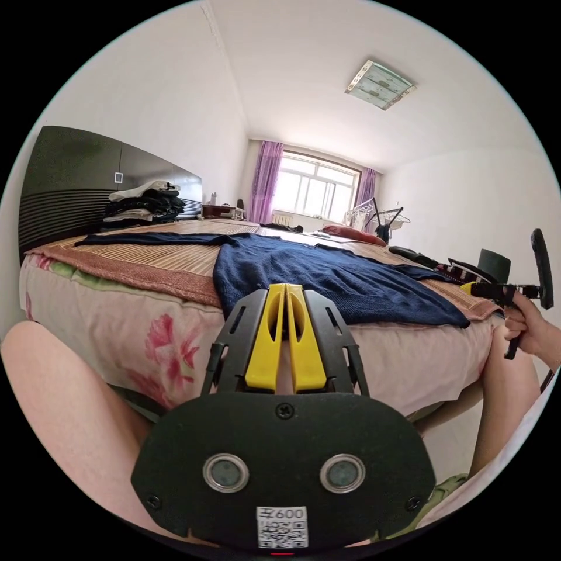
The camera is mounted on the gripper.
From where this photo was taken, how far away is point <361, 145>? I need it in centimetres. 308.0 centimetres
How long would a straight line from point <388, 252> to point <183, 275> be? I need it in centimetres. 130.8 centimetres
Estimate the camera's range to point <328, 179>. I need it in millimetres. 4526 millimetres
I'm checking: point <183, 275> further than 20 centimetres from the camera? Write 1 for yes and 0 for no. 1
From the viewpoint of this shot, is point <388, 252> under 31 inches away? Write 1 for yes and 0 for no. 0
